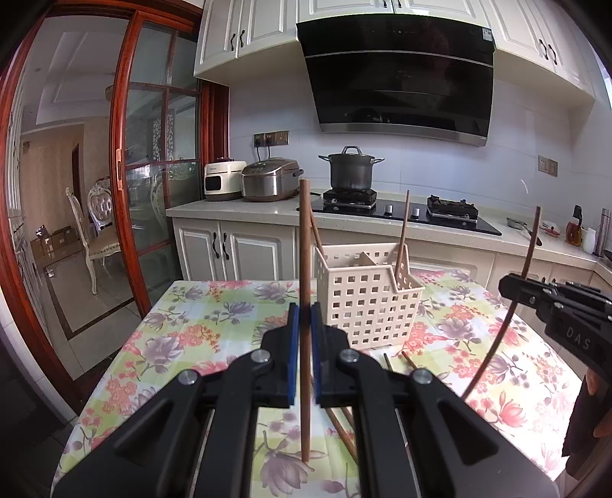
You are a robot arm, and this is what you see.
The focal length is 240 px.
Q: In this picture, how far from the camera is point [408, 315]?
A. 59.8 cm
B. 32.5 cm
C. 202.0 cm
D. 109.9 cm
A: B.
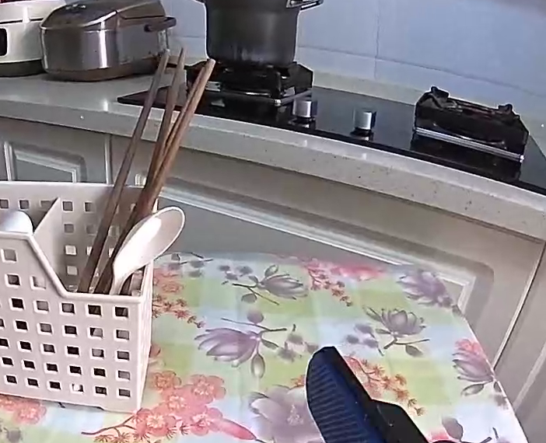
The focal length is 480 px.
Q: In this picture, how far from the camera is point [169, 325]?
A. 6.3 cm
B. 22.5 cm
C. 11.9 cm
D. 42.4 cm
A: D.
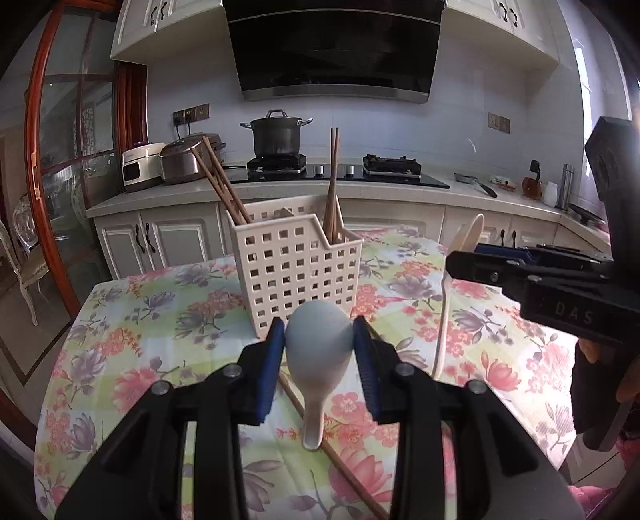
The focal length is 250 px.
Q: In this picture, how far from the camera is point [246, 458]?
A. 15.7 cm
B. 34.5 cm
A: A.
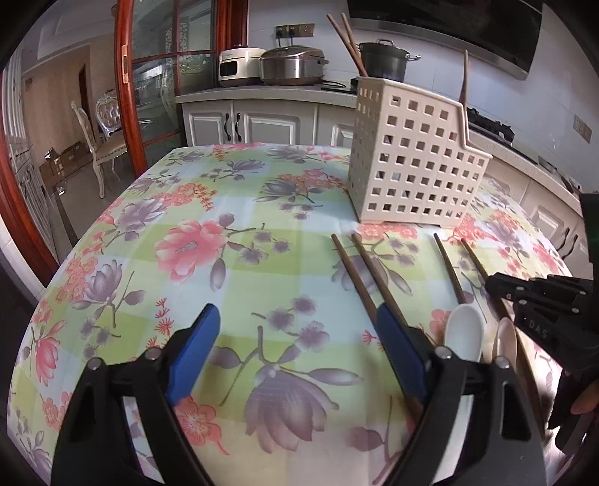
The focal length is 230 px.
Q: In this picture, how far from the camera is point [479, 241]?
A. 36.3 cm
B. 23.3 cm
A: B.
